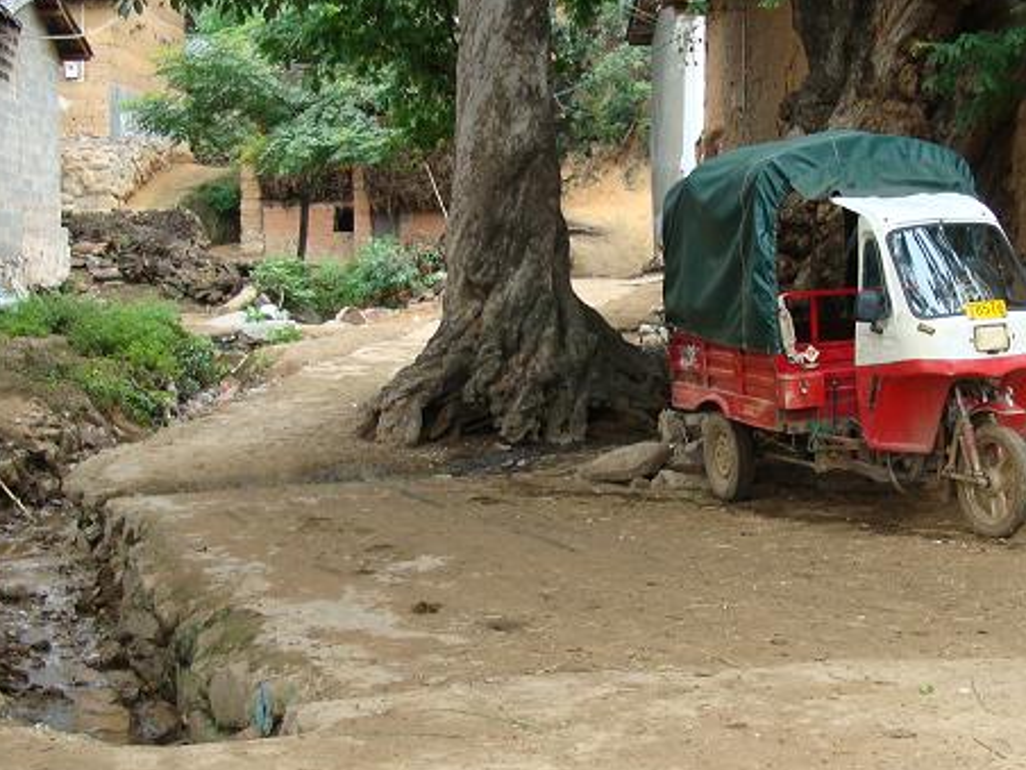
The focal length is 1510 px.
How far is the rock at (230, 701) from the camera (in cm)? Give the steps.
Edge pixels: (234, 662), (234, 731)
Actual size: about 31.2 cm
Apparent size = 731 - 662 = 69 px
Distance = focal length * actual size / apparent size = 1510 * 31.2 / 69 = 682.8 cm
